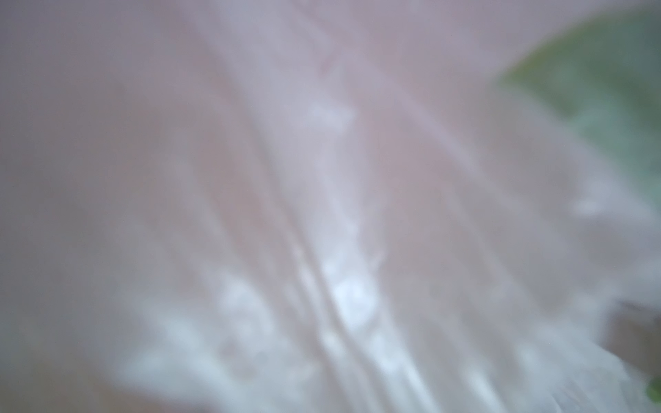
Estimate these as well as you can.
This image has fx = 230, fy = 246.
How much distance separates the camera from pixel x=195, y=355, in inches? That's 6 inches.
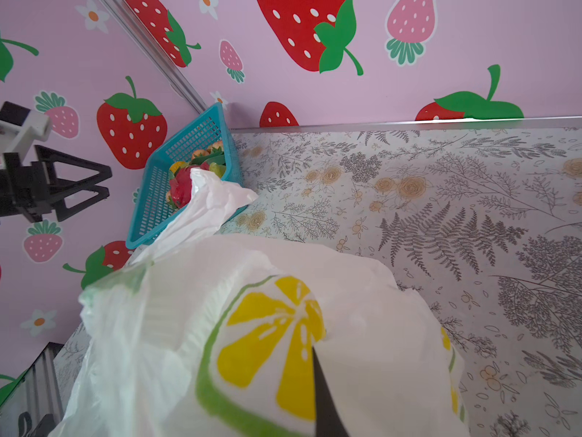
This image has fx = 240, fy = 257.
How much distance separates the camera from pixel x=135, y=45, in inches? That's 26 inches.
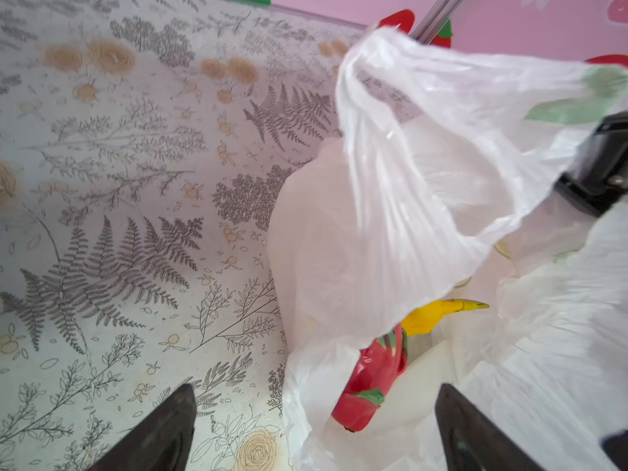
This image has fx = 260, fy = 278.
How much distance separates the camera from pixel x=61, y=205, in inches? That's 9 inches.
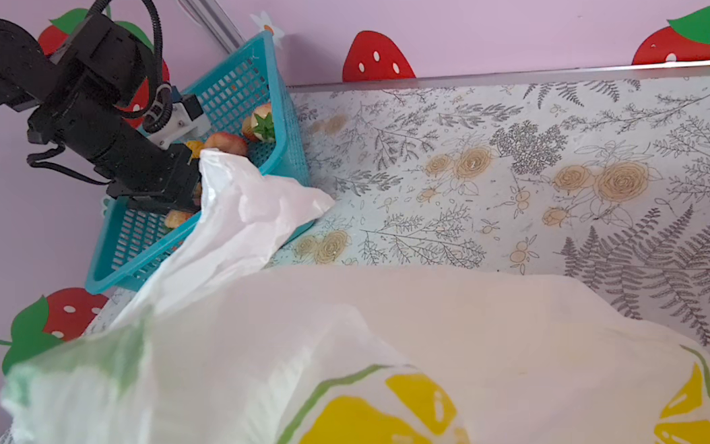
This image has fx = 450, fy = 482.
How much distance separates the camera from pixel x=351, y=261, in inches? That's 18 inches.
